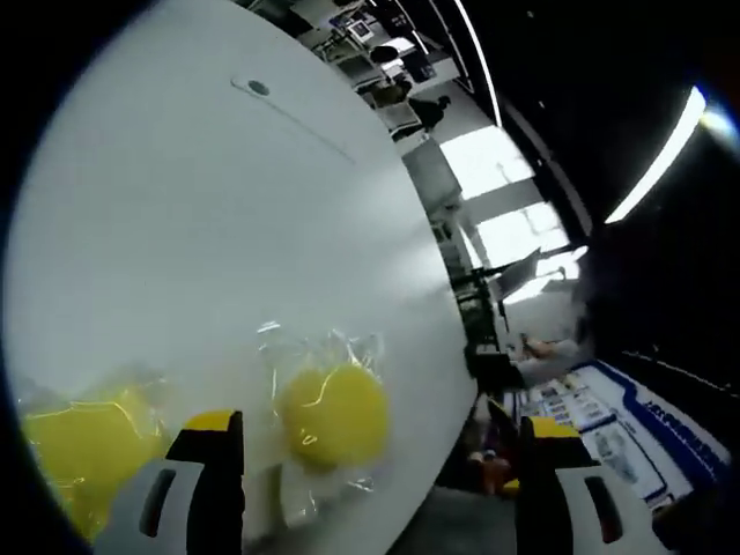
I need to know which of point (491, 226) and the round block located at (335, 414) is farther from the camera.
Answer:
point (491, 226)
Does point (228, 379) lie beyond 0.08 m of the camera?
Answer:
yes
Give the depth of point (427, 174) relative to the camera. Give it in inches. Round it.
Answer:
49 in
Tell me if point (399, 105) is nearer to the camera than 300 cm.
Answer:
yes
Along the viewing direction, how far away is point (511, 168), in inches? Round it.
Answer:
147 in
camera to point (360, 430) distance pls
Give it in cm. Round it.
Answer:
15 cm
